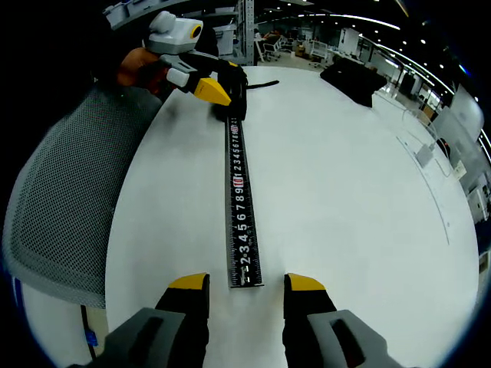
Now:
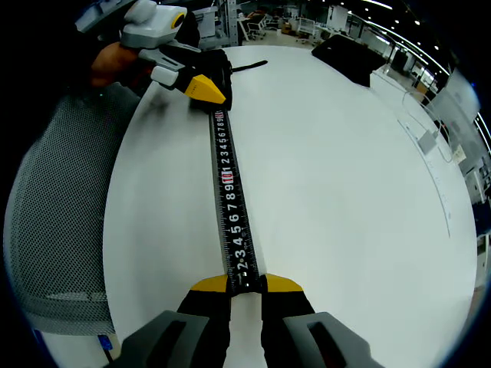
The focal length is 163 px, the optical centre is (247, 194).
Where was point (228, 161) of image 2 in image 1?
[240, 168]
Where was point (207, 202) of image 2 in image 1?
[218, 200]
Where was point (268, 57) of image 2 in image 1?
[280, 77]
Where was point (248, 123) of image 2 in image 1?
[260, 136]
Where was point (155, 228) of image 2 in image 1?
[166, 219]
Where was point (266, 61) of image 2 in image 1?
[278, 81]
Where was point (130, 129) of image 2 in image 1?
[149, 132]
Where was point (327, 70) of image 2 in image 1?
[335, 91]
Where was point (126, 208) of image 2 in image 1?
[140, 200]
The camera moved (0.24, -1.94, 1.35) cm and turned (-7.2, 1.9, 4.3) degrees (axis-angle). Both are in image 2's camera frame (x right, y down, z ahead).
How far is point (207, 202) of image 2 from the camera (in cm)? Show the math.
Match in image 1: (218, 200)
Lens distortion: small
Without the rotation = (218, 200) rotated by (7.2, -1.9, -4.3) degrees = (212, 182)
Disparity in y = 182 - 202 = -20 px
Pixels from centre = 182 - 194 = -12 px
Depth = (focal length × move down - pixels from centre × move ahead) / disparity = (163 × (-1.94) - (-12) × 1.35) / (-20) = (-316.22 - (-16.2)) / (-20) = -300.02 / (-20) = 15.0 cm
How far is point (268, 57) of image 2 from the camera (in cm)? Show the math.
Match in image 1: (280, 77)
Lens distortion: too large to triangulate
Depth by eye ≈ 28.8 cm
